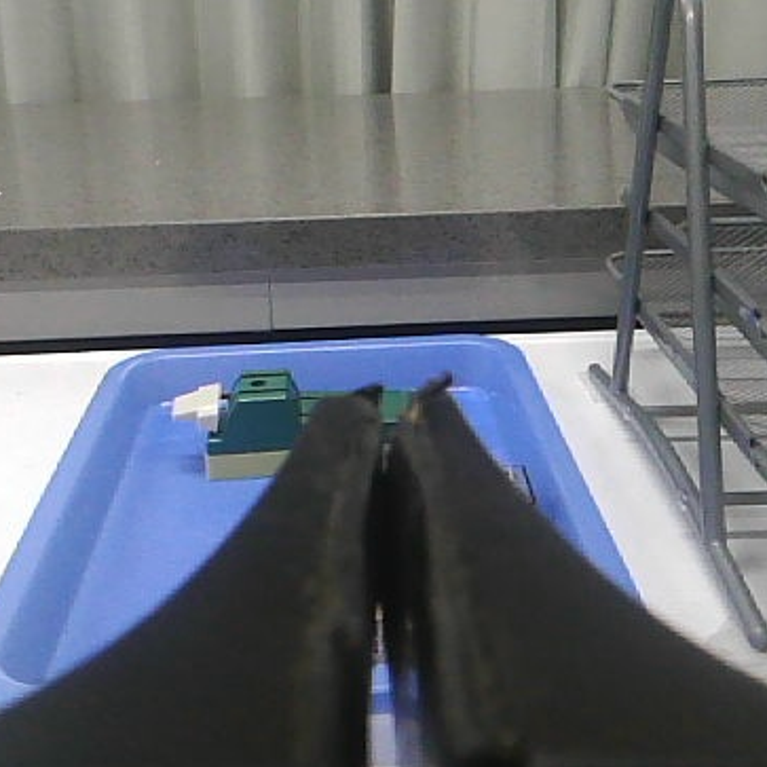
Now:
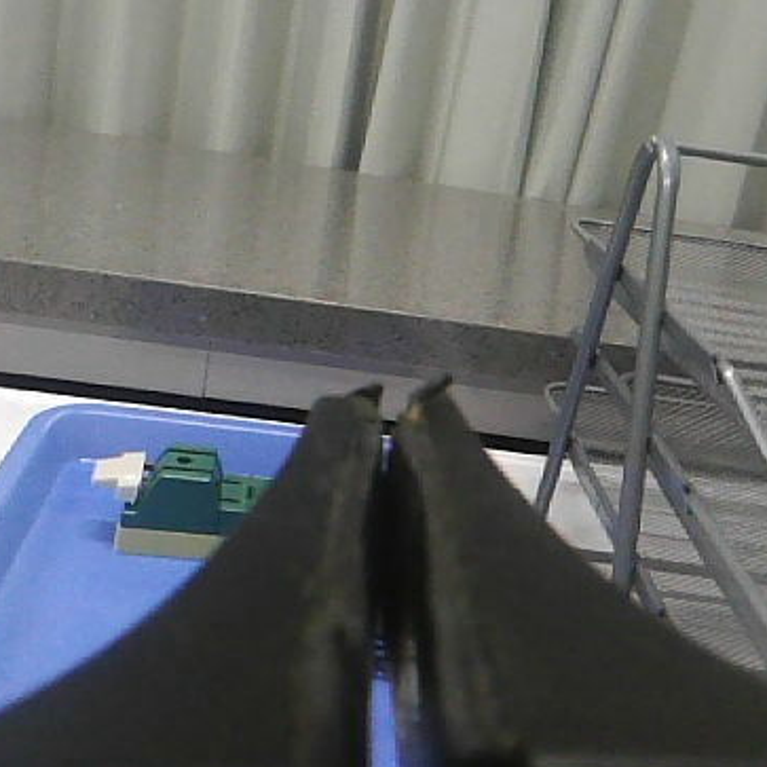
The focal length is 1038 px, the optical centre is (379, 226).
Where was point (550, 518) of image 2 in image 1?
[633, 385]
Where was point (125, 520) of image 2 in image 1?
[212, 449]
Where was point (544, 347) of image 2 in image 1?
[600, 221]
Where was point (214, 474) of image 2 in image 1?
[289, 391]
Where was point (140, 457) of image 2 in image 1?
[215, 388]
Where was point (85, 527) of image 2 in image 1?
[175, 462]
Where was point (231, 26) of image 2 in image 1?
out of view
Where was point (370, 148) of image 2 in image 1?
[399, 69]
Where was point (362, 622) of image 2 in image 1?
on the gripper
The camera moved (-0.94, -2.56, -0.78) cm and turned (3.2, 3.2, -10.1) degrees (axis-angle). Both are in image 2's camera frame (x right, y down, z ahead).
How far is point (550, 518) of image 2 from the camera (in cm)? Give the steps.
In image 1: (633, 385)
Lens distortion: small
Without the rotation = (633, 385) rotated by (-3.2, -3.2, 10.1) degrees = (538, 480)
Shift in y = 480 - 518 = -38 px
Pixels from centre = 480 - 226 = 254 px
Depth = (focal length × move down - pixels from centre × move ahead) / shift = (1038 × (-2.56) - 254 × (-0.78)) / (-38) = (-2657.28 - (-198.12)) / (-38) = -2459.16 / (-38) = 64.7 cm
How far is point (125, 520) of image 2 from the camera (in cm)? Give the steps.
In image 1: (212, 449)
Lens distortion: small
Without the rotation = (212, 449) rotated by (-3.2, -3.2, 10.1) degrees = (107, 474)
Shift in y = 474 - 520 = -46 px
Pixels from centre = 474 - 226 = 248 px
Depth = (focal length × move down - pixels from centre × move ahead) / shift = (1038 × (-2.56) - 248 × (-0.78)) / (-46) = (-2657.28 - (-193.44)) / (-46) = -2463.84 / (-46) = 53.6 cm
